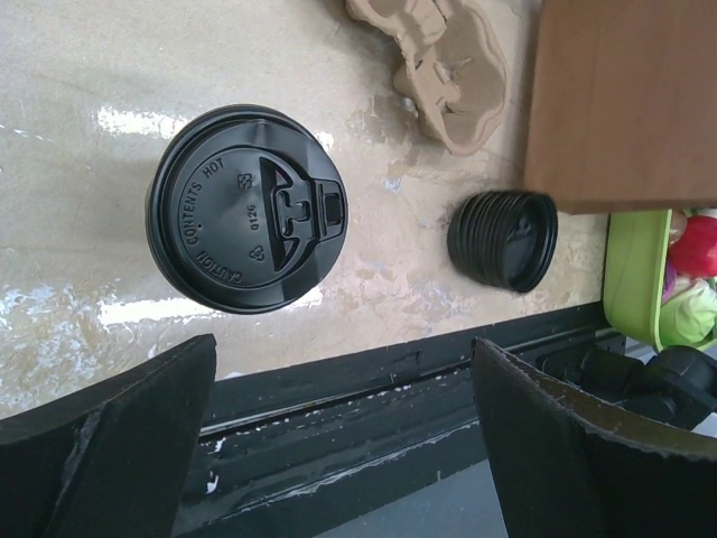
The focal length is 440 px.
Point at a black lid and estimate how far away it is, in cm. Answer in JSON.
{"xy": [248, 219], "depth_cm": 18.4}
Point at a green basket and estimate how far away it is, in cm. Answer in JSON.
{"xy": [639, 235], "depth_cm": 52.5}
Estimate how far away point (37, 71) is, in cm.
22.7
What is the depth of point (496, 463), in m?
0.120
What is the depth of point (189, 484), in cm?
30.1
